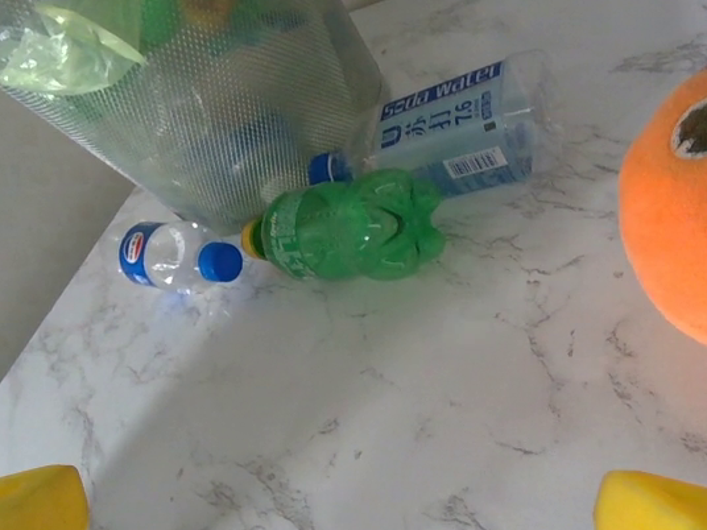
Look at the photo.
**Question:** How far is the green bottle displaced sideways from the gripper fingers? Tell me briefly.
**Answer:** 0.006 m to the right or so.

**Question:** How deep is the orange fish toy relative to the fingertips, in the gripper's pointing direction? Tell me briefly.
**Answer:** Close to 0.079 m.

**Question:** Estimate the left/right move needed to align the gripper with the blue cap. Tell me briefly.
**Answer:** Probably 0.090 m to the left.

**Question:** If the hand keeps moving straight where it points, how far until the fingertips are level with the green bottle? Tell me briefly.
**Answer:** About 0.201 m along the axis.

